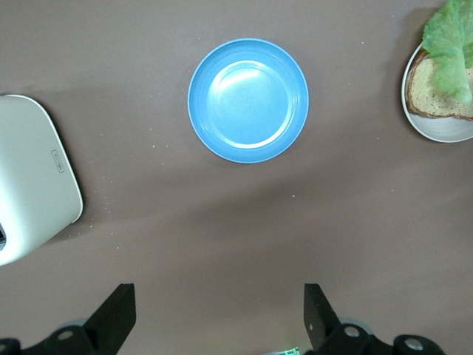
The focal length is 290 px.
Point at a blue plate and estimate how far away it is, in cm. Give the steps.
Position in the image: (248, 96)
Edges: (248, 38), (248, 163)
Apparent size = 163 − 38 = 125 px
Physical size ≈ 19.9 cm
Depth = focal length × physical size / apparent size = 290 × 19.9 / 125 = 46.2 cm
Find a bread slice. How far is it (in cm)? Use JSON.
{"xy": [426, 101], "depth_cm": 48.0}
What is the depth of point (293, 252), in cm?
57.2
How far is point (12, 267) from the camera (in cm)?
55.6
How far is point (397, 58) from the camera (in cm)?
48.3
